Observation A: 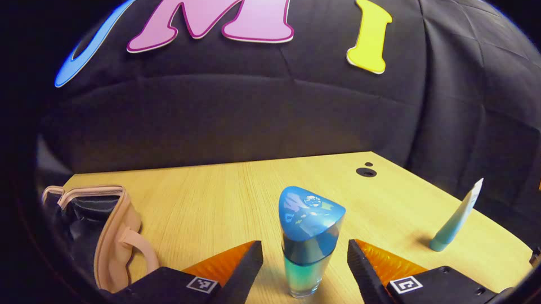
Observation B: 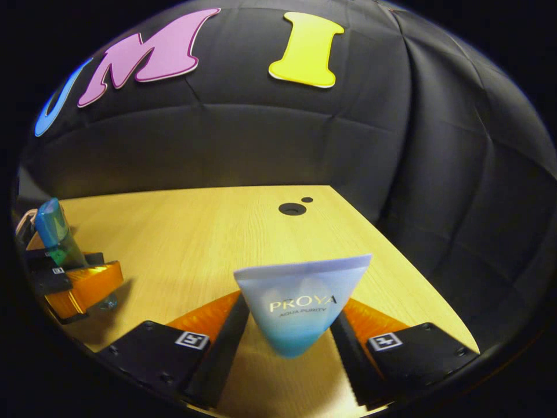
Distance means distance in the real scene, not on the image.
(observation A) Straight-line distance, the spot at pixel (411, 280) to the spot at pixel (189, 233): 287 millimetres.
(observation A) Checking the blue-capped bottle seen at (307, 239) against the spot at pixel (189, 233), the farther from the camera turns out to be the spot at pixel (189, 233).
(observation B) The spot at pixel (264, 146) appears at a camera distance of 415 millimetres.
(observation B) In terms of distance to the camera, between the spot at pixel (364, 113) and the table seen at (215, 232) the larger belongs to the spot at pixel (364, 113).
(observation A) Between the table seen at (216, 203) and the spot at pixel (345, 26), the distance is 535 millimetres.
